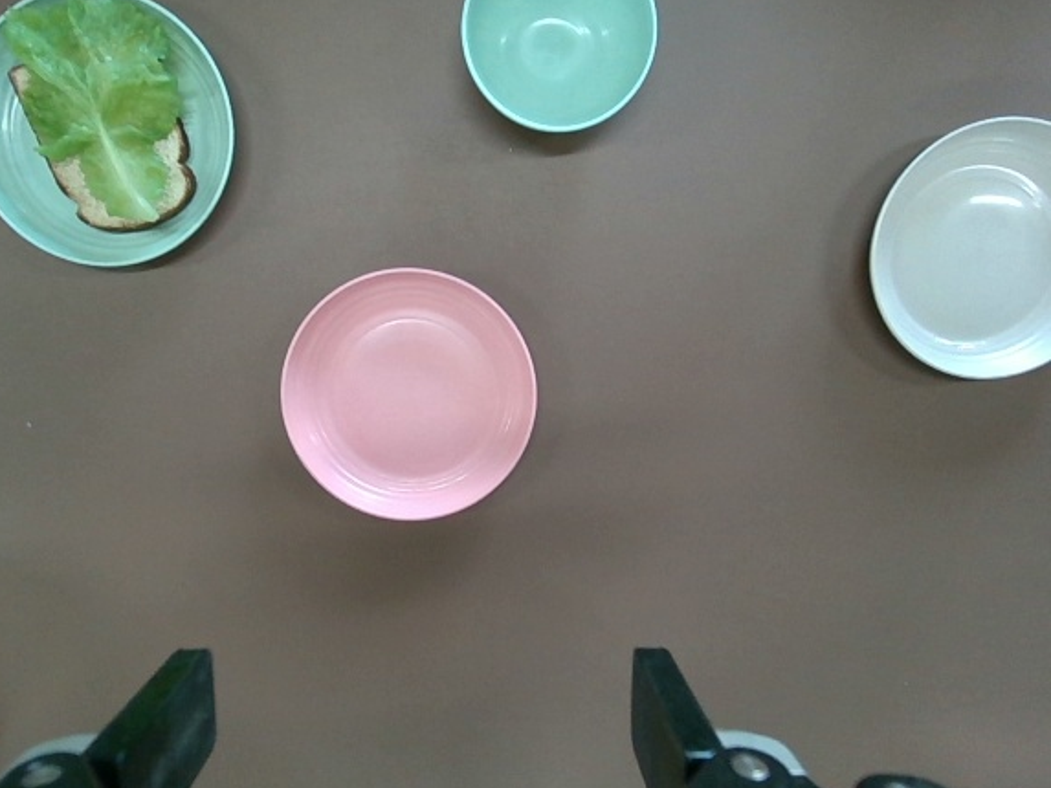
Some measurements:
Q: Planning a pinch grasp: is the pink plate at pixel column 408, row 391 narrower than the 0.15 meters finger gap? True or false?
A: false
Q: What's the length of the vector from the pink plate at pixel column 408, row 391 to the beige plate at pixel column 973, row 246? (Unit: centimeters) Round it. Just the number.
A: 46
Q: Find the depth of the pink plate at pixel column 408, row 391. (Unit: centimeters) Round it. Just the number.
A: 57
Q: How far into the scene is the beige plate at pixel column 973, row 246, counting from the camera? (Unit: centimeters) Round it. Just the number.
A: 55
